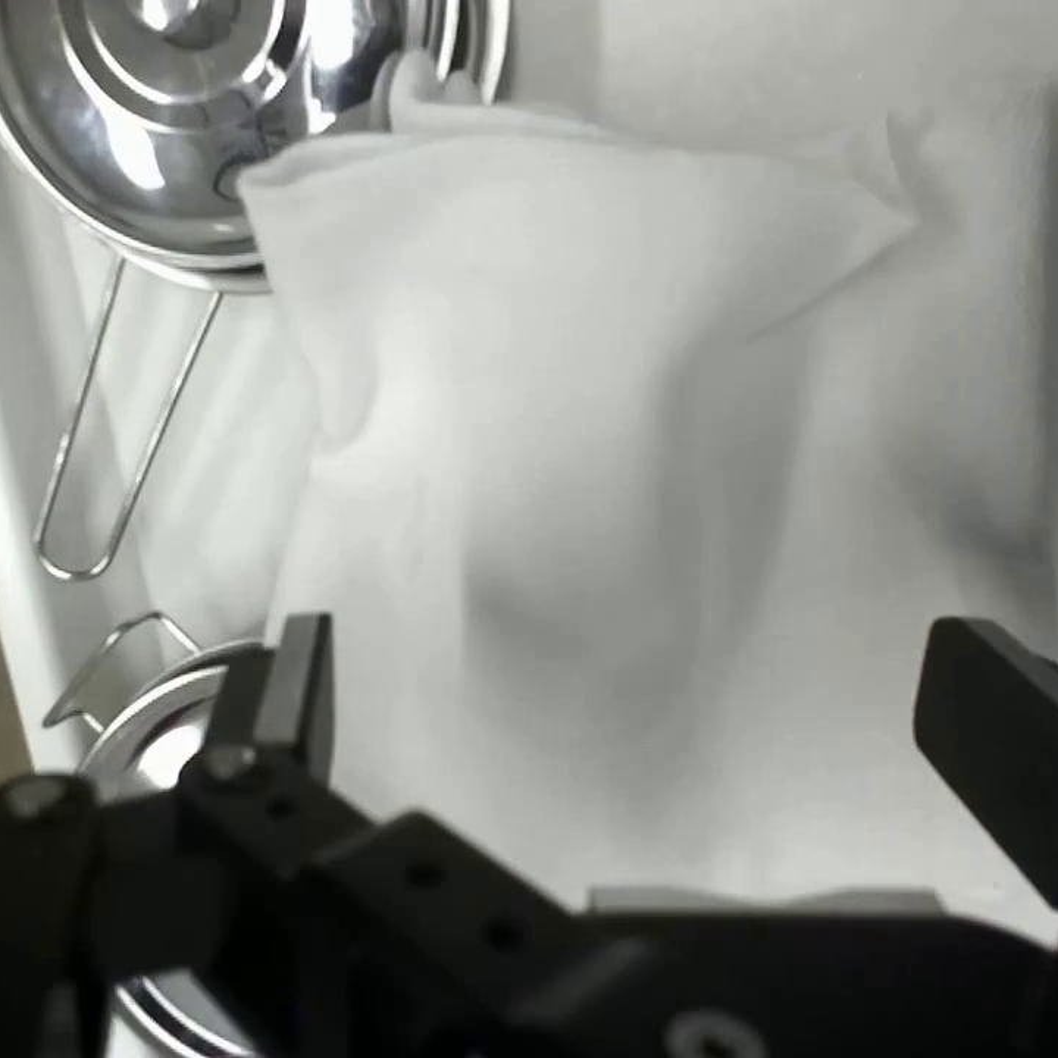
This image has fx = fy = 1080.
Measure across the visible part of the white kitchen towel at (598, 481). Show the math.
Real size: about 13.3 cm
Edge pixels: (309, 477), (1050, 488)
Size in pixels = sqrt((1050 - 309)^2 + (488 - 477)^2) = 741 px
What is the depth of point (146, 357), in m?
0.254
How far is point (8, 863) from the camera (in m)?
0.097
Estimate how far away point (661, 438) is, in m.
0.175
